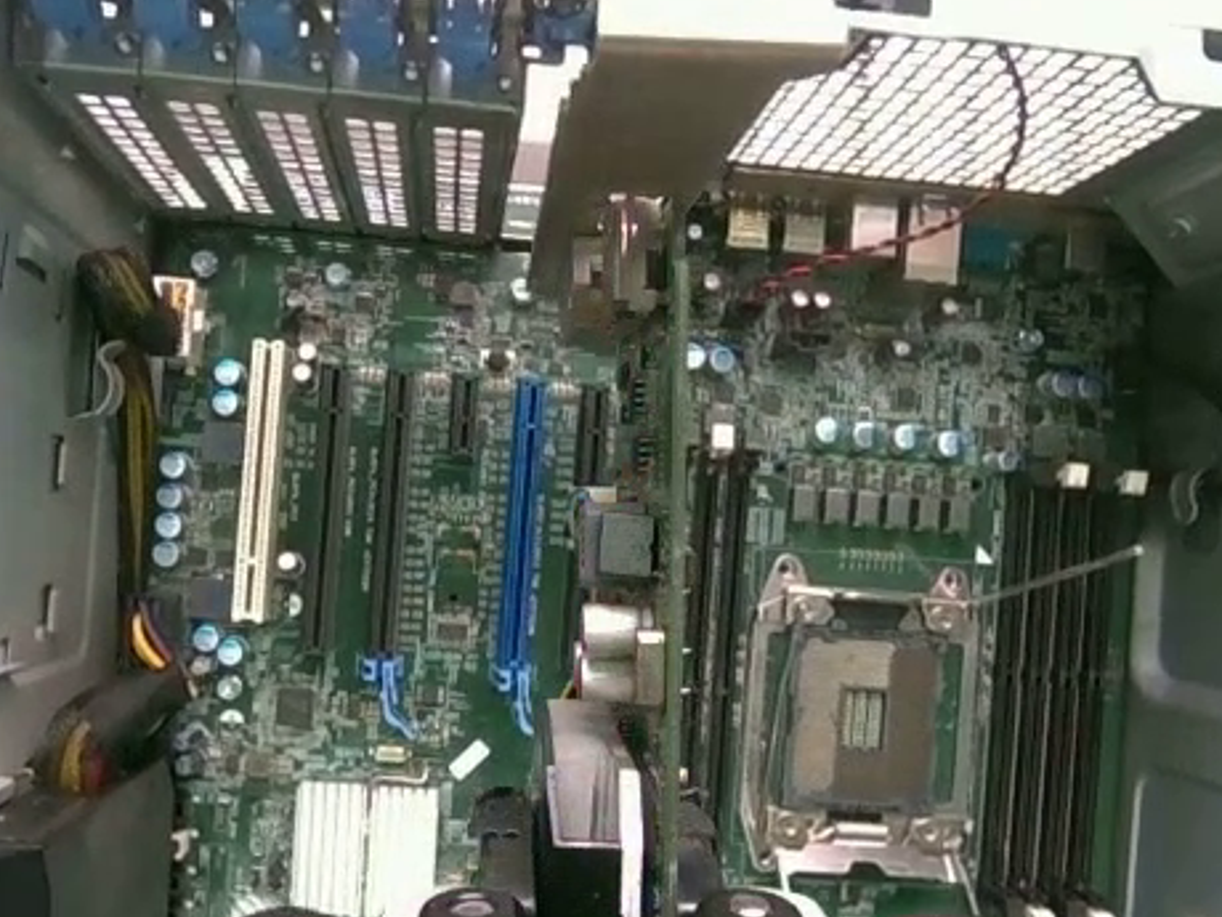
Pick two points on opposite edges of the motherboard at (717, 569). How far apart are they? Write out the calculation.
True size: about 28.8 cm
Endpoints: (152, 576), (1055, 565)
Size in pixels = sqrt((1055 - 152)^2 + (576 - 565)^2) = 903 px
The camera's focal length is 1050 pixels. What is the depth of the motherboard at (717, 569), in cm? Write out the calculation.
Distance = focal length * true size / size in pixels = 1050 * 28.8 / 903 = 33.5 cm
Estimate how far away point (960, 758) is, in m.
0.340
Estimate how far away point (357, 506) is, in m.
0.327
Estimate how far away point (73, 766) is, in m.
0.254
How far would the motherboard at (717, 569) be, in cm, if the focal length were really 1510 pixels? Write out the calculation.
Distance = focal length * true size / size in pixels = 1510 * 28.8 / 903 = 48.2 cm
